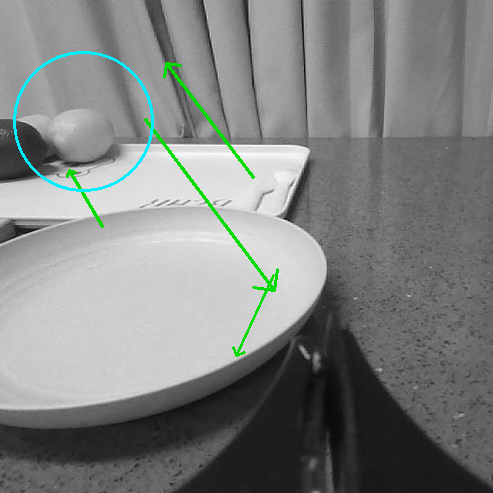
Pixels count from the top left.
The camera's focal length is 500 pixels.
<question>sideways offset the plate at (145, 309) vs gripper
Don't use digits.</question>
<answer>Eleven centimetres to the left.</answer>
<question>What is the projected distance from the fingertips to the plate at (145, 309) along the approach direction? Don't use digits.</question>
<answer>Eighteen centimetres.</answer>
